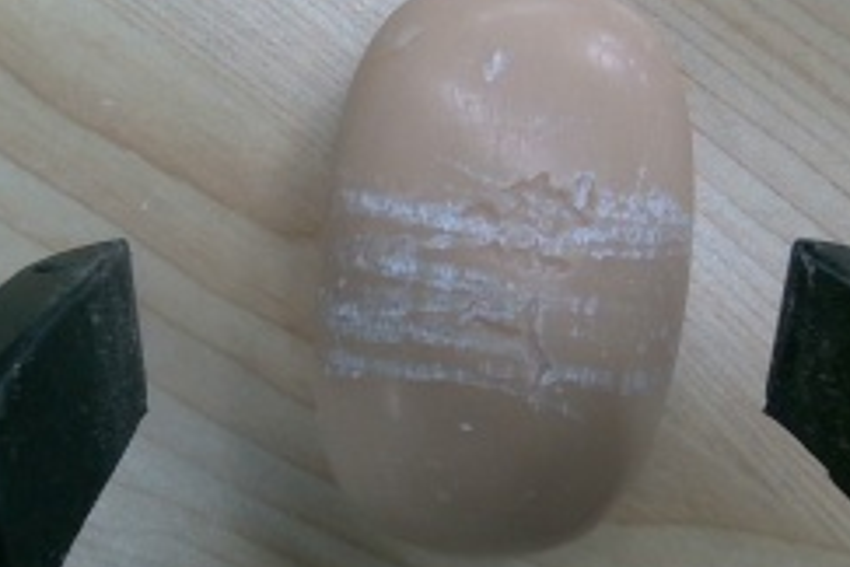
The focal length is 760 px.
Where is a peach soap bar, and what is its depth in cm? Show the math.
Position in the image: (512, 211)
Edge pixels: (326, 254), (686, 274)
Apparent size = sqrt((686 - 326)^2 + (274 - 254)^2) = 361 px
True size ≈ 5.4 cm
Distance = focal length * true size / apparent size = 760 * 5.4 / 361 = 11.4 cm
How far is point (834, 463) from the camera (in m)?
0.087
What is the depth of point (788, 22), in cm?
13.6
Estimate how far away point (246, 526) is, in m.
0.137
